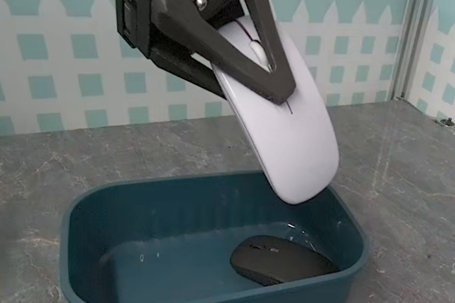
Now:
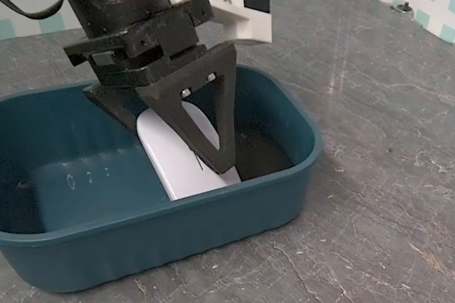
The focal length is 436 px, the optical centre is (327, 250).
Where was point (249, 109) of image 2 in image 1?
[304, 209]
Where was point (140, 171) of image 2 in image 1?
[204, 257]
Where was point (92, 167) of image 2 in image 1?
[162, 248]
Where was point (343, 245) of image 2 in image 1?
out of view
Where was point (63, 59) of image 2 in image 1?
[146, 148]
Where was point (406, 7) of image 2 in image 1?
[448, 122]
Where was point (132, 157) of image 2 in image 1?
[197, 243]
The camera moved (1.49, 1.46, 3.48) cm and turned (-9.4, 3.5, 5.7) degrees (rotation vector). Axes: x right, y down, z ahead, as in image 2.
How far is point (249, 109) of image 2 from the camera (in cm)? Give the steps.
Match in image 1: (304, 209)
Lens distortion: small, but non-square pixels can throw off triangulation
Depth ≈ 43.5 cm
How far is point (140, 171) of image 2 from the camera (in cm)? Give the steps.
Match in image 1: (204, 257)
Lens distortion: small, but non-square pixels can throw off triangulation
Depth ≈ 39.5 cm
